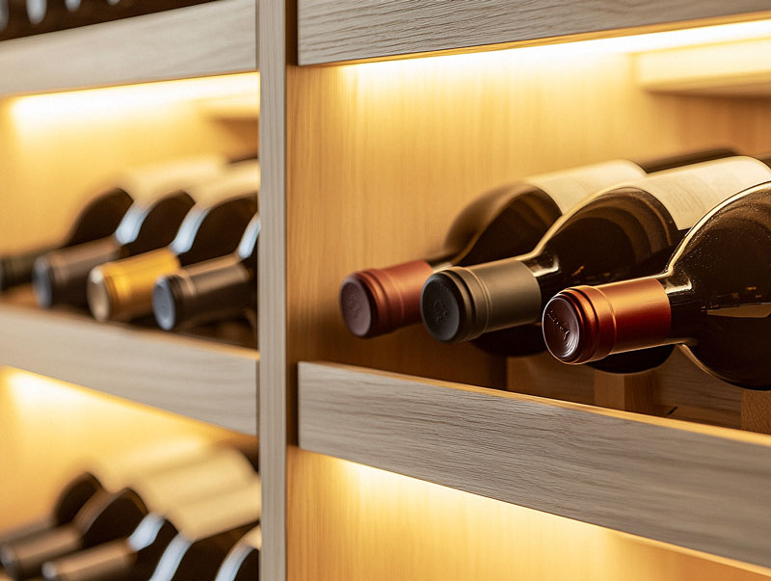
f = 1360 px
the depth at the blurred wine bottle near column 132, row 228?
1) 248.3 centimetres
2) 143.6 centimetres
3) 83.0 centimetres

3)

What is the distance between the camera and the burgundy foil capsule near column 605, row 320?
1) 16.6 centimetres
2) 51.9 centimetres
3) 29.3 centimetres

2)

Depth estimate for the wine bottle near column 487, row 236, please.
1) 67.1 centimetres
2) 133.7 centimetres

1)

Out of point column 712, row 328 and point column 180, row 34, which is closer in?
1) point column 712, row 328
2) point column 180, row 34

1)

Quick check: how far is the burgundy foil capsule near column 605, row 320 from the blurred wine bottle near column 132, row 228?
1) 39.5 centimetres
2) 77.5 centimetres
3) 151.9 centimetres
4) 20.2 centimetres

1)

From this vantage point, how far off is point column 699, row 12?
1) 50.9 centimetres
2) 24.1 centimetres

1)

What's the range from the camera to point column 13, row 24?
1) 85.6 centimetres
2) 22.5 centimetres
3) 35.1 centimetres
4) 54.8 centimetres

1)

